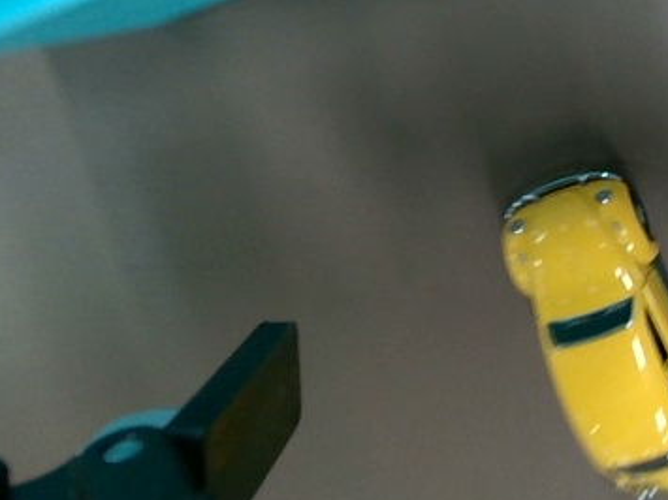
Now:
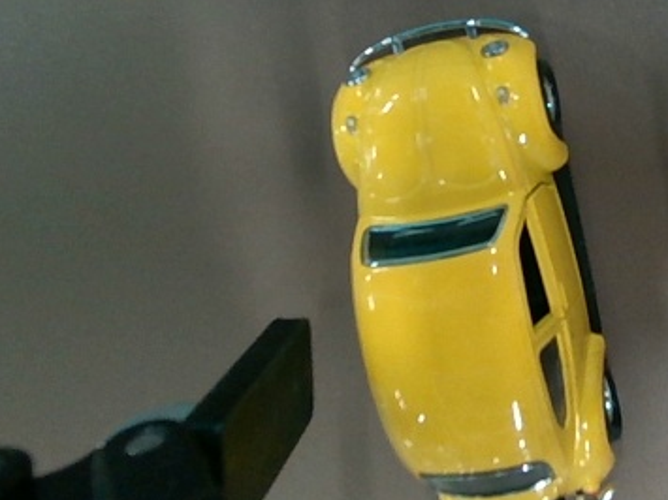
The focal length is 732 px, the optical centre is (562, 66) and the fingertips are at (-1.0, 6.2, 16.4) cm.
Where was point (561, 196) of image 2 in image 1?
[660, 276]
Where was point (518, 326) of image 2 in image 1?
[654, 370]
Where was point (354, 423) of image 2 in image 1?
[534, 431]
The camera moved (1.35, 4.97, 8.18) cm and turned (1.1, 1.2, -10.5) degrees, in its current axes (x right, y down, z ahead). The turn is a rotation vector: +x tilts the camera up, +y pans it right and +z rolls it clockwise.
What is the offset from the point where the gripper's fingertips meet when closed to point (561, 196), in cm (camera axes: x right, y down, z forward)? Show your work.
Match in image 1: (660, 276)
Lens distortion: small
Without the rotation = (660, 276) rotated by (-1.1, -1.2, 10.5) degrees = (604, 304)
Disparity in y = 304 − 196 = 108 px
Pixels from centre = 304 − 66 = 238 px
Depth = (focal length × move down − pixels from centre × move ahead) ÷ disparity = (732 × 4.97 − 238 × 8.18) ÷ 108 = (3638.04 − 1946.84) ÷ 108 = 1691.2 ÷ 108 = 15.7 cm
Right of the camera = (x − centre x) × depth ÷ focal length = (561 − 562) × 15.7 ÷ 732 = 0.0 cm
Down from the camera = (y − centre y) × depth ÷ focal length = (196 − 66) × 15.7 ÷ 732 = 2.8 cm
From the fingertips = (right, down, depth) − fingertips = (0.0, 2.8, 15.7) − (-1.0, 6.2, 16.4) = (1.0, -3.4, -0.7) cm
Between the fingers? no
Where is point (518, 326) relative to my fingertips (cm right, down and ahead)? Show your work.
Match in image 1: (654, 370)
Lens distortion: small
Without the rotation = (654, 370) rotated by (-1.1, -1.2, 10.5) degrees = (581, 396)
Disparity in y = 396 − 326 = 70 px
Pixels from centre = 396 − 66 = 330 px
Depth = (focal length × move down − pixels from centre × move ahead) ÷ disparity = (732 × 4.97 − 330 × 8.18) ÷ 70 = (3638.04 − 2699.4) ÷ 70 = 938.64 ÷ 70 = 13.4 cm
Right of the camera = (x − centre x) × depth ÷ focal length = (518 − 562) × 13.4 ÷ 732 = -0.8 cm
Down from the camera = (y − centre y) × depth ÷ focal length = (326 − 66) × 13.4 ÷ 732 = 4.8 cm
From the fingertips = (right, down, depth) − fingertips = (-0.8, 4.8, 13.4) − (-1.0, 6.2, 16.4) = (0.2, -1.4, -3.0) cm
Between the fingers? maybe
